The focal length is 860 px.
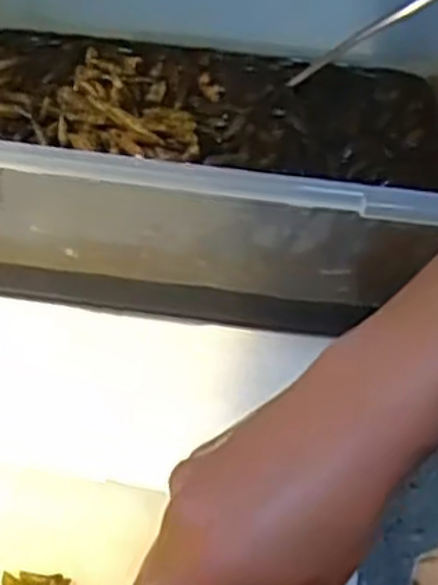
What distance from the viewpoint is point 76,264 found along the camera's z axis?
0.52 metres

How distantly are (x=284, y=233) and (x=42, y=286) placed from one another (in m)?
0.16

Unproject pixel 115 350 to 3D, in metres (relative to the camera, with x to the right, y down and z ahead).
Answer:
(-0.063, 0.034, 0.530)

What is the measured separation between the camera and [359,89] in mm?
650

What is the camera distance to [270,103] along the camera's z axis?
2.089 feet

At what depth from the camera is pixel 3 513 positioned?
437mm

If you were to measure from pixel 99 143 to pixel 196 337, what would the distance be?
155 mm

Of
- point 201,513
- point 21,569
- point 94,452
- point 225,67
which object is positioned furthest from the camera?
point 225,67

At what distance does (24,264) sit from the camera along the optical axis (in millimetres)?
518

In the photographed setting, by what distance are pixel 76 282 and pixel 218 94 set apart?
20.4 centimetres

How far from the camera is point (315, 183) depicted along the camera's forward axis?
1.424 ft

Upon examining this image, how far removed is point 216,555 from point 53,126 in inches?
14.30

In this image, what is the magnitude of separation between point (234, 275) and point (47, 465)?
0.491 feet

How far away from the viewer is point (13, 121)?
59.1 centimetres

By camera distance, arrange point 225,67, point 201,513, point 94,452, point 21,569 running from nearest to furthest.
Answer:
point 201,513, point 21,569, point 94,452, point 225,67

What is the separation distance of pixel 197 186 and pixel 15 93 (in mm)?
244

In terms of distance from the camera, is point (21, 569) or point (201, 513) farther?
point (21, 569)

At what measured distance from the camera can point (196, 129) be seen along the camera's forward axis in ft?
1.98

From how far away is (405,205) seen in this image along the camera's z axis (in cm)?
43.2

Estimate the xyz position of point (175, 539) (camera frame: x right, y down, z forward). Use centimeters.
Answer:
(-1.6, 8.7, 31.7)

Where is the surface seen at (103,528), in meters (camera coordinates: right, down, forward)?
(-0.057, 0.113, 0.431)

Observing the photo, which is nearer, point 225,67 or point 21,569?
point 21,569
